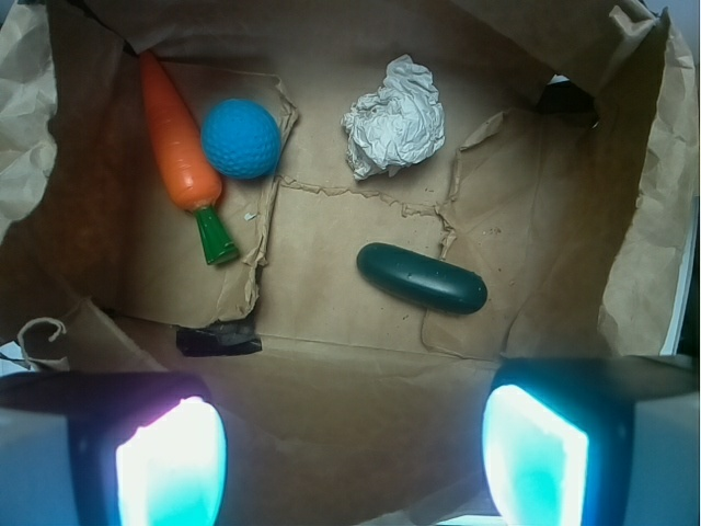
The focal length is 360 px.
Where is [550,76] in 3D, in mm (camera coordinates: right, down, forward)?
(114, -101, 179)

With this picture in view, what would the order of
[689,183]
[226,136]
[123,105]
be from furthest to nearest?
[123,105], [226,136], [689,183]

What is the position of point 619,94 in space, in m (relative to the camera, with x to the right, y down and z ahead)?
(0.103, -0.062, 0.119)

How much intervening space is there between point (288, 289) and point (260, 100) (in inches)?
4.29

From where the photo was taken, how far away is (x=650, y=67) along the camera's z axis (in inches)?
3.78

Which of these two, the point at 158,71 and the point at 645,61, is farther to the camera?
the point at 158,71

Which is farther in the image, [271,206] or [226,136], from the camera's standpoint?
[271,206]

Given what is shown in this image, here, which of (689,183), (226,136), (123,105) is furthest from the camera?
(123,105)

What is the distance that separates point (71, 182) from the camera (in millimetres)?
179

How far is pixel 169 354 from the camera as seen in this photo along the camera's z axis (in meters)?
0.196

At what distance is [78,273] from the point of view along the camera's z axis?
18.7 cm

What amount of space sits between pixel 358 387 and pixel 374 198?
10.8 centimetres

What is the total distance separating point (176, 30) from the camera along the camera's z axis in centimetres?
18.3

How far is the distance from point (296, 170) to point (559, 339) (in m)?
0.164

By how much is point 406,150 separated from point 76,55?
6.13 inches

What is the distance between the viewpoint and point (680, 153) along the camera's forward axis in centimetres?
9.3

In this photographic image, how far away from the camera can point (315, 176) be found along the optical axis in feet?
0.688

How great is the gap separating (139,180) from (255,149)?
83 mm

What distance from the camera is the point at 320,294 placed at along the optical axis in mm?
214

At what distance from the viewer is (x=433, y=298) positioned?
0.186m

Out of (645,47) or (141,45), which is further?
(141,45)

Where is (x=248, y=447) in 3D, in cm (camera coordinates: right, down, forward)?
(-3.6, 7.6, 15.0)

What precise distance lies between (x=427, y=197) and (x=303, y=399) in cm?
13.2
